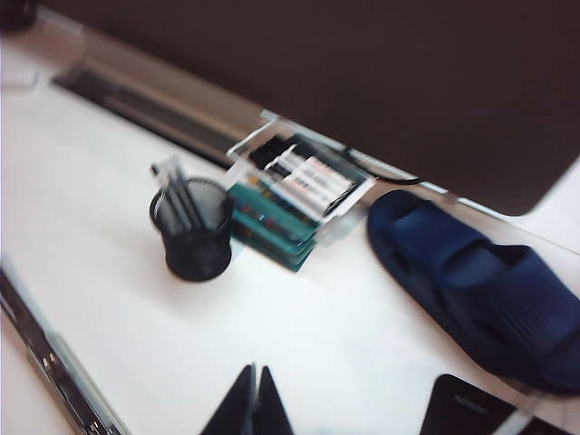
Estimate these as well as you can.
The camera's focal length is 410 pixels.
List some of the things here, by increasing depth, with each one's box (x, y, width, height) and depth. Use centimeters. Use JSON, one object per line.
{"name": "dark blue slide sandal", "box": [367, 190, 213, 205], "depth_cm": 42.8}
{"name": "black rectangular device", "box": [420, 374, 150, 61], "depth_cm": 44.8}
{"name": "pen", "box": [151, 157, 56, 74], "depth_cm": 46.6}
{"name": "black mesh pen holder", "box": [150, 178, 83, 104], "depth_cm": 47.4}
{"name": "black monitor", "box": [44, 0, 536, 215], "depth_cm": 49.4}
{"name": "teal card pack", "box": [228, 183, 89, 88], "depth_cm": 53.6}

